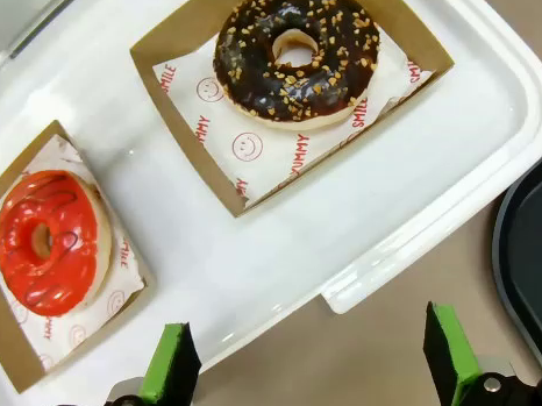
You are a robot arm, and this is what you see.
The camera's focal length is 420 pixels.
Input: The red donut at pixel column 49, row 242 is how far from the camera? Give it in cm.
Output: It's roughly 24.8 cm from the lens.
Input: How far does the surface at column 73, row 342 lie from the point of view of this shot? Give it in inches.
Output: The camera is 10.1 in from the surface at column 73, row 342.
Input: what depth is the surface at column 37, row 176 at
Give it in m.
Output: The surface at column 37, row 176 sits about 0.244 m away.
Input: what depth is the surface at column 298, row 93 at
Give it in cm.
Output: Approximately 20.9 cm.
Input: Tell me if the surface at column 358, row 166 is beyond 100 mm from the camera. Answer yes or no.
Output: yes
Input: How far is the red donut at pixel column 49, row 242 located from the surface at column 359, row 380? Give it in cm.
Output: roughly 21.1 cm
